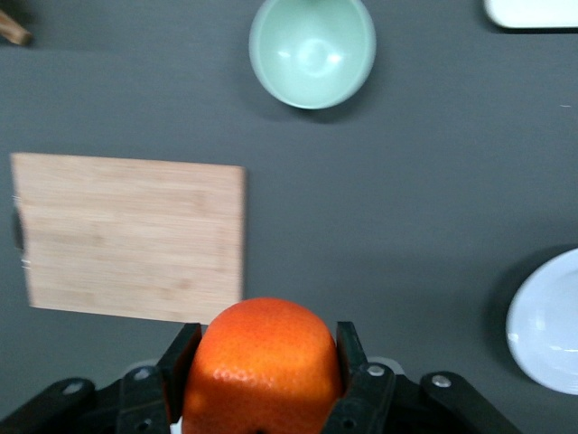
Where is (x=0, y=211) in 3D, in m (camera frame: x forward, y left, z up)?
(0.526, 0.442, 0.015)

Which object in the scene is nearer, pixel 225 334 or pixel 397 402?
pixel 397 402

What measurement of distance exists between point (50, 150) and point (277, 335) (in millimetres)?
521

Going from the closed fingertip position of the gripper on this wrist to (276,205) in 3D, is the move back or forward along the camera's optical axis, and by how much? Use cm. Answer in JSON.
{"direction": "forward", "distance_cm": 32.8}

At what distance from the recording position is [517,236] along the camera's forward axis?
18.68 inches

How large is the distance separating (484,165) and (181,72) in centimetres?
42.1

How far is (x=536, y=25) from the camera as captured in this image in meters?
0.41

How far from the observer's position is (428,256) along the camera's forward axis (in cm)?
49.1

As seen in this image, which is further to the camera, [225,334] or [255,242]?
[255,242]

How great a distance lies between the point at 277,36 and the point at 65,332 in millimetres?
553

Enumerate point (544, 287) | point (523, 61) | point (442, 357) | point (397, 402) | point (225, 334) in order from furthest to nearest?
point (442, 357) → point (544, 287) → point (523, 61) → point (225, 334) → point (397, 402)

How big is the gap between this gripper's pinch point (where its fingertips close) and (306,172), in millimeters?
341

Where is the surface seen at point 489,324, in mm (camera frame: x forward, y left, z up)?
(505, -288, -150)

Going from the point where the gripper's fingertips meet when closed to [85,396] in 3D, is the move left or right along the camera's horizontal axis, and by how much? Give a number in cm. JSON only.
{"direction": "left", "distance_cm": 5.0}

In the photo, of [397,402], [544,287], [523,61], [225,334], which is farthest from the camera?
[544,287]

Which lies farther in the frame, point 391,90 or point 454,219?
point 454,219

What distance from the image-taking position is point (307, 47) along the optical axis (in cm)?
43.4

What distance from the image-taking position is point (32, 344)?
573 mm

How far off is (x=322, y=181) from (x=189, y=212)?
0.19m

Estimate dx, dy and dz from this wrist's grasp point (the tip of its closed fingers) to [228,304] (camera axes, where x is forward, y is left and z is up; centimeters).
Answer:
(35.3, 8.2, -6.1)

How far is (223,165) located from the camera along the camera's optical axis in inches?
18.71

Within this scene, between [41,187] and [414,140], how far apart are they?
527 mm

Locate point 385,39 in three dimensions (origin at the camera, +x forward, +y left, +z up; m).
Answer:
(0.436, -0.117, 0.227)

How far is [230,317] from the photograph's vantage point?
0.492 feet

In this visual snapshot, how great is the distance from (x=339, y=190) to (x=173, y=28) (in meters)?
0.30

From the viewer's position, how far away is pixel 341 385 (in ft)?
0.45

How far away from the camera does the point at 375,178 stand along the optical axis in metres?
0.47
